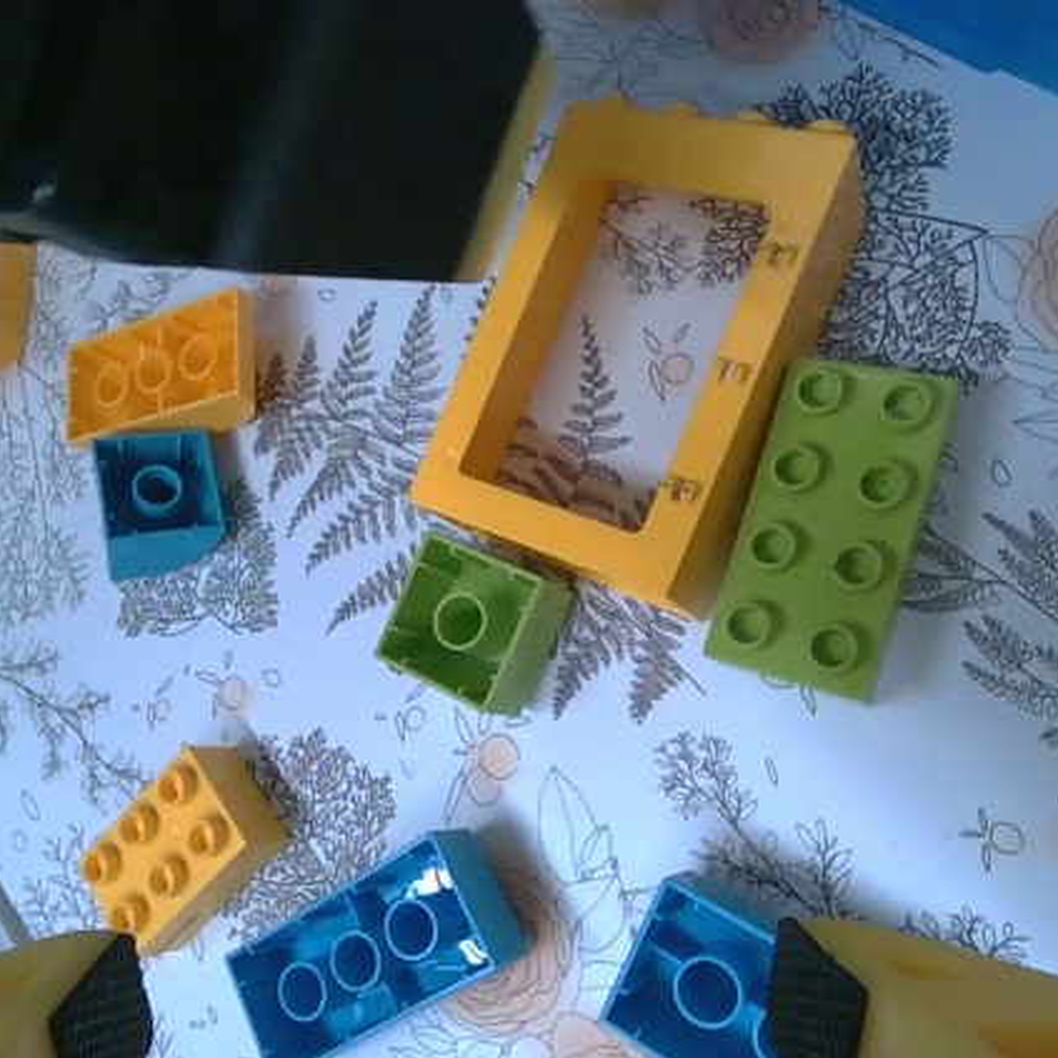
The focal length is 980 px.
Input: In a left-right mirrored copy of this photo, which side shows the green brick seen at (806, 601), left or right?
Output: left
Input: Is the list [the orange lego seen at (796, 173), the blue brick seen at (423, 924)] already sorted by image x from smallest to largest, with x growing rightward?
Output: no
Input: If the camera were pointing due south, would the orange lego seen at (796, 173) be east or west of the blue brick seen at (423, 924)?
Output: west
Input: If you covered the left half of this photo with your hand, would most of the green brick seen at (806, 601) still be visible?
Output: yes
